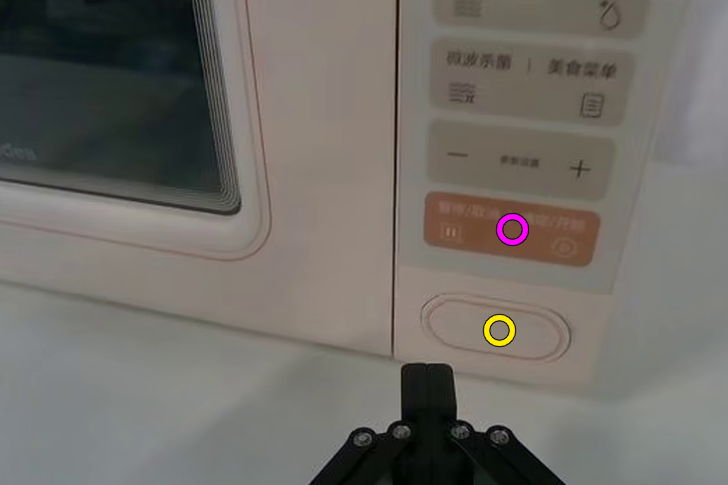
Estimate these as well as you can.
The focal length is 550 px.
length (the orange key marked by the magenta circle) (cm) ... 5.8
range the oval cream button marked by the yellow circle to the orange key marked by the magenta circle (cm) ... 4.7
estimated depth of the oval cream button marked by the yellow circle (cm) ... 21.3
